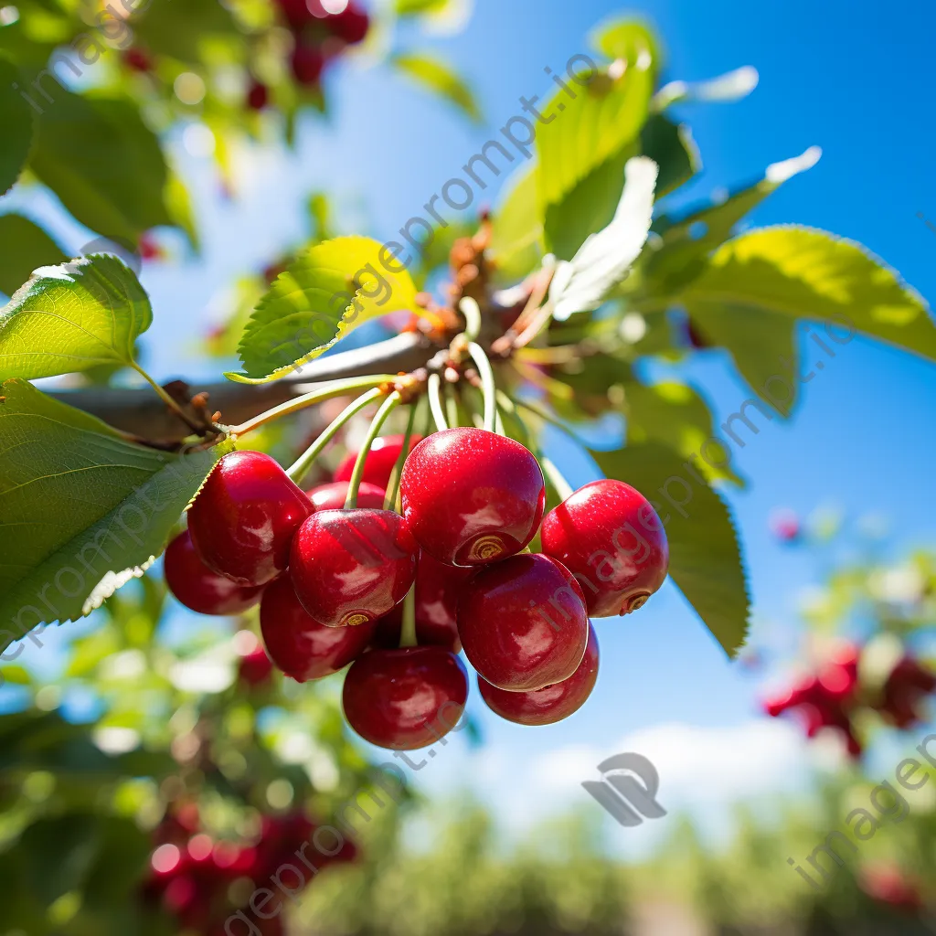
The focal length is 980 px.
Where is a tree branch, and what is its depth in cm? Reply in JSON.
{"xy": [245, 396], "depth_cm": 19.3}
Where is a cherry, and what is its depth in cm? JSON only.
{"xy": [471, 496], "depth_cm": 15.0}
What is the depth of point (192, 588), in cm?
17.8
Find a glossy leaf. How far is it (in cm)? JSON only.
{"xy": [691, 537], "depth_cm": 19.9}
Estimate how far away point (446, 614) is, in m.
0.18
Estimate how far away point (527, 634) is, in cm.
15.0
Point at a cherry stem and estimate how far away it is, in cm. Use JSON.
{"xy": [313, 399], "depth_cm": 17.7}
